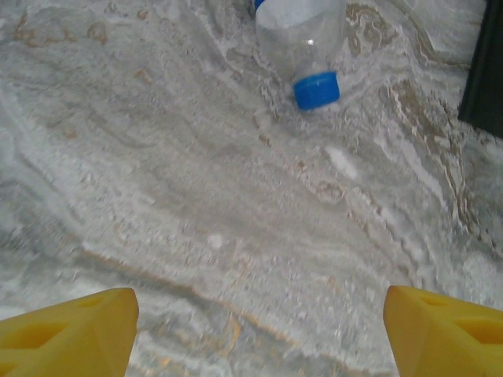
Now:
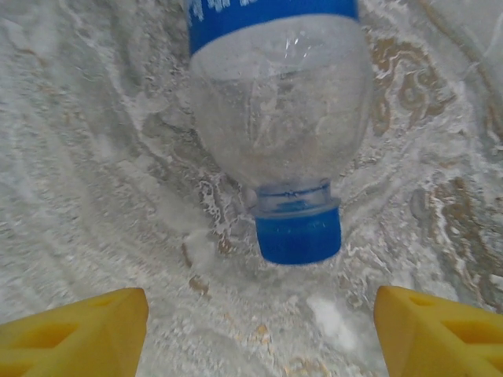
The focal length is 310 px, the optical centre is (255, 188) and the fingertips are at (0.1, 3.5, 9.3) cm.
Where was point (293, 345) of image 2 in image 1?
[320, 173]
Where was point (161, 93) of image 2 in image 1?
[233, 38]
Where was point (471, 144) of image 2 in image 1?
[411, 60]
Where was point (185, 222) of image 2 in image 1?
[253, 105]
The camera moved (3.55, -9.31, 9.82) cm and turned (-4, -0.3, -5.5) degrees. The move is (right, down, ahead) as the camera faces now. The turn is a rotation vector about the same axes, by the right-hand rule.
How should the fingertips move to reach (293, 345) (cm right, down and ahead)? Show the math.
Same point in image 1: (320, 173)
Lens distortion: small
Corrected for the turn = (320, 173) rotated by (4, 0.3, 5.5) degrees = (324, 158)
Shift in y = 158 - 345 = -187 px
Pixels from centre = 158 - 188 = -30 px
Depth = (focal length * move down - pixels from centre * move ahead) / shift = (310 * (-9.31) - (-30) * 9.82) / (-187) = (-2886.1 - (-294.6)) / (-187) = -2591.5 / (-187) = 13.9 cm
Right of the camera = (x - centre x) * depth / focal length = (293 - 255) * 13.9 / 310 = 1.7 cm
Down from the camera = (y - centre y) * depth / focal length = (345 - 188) * 13.9 / 310 = 7.0 cm
Offset = (right, down, depth) - fingertips = (1.7, 7.0, 13.9) - (0.1, 3.5, 9.3) = (1.6, 3.5, 4.6) cm
Between the fingers? no
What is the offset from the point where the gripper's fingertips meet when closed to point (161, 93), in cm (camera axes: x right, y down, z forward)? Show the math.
Same point in image 1: (233, 38)
Lens distortion: small
Corrected for the turn = (233, 38) rotated by (4, 0.3, 5.5) degrees = (250, 9)
Shift in x = 250 - 161 = 89 px
Pixels from centre = 250 - 255 = -5 px
Depth = (focal length * move right - pixels from centre * move ahead) / shift = (310 * 3.55 - (-5) * 9.82) / 89 = (1100.5 - (-49.1)) / 89 = 1149.6 / 89 = 12.9 cm
Right of the camera = (x - centre x) * depth / focal length = (161 - 255) * 12.9 / 310 = -3.9 cm
Down from the camera = (y - centre y) * depth / focal length = (93 - 188) * 12.9 / 310 = -4.0 cm
Offset = (right, down, depth) - fingertips = (-3.9, -4.0, 12.9) - (0.1, 3.5, 9.3) = (-4.0, -7.5, 3.6) cm
Between the fingers? no
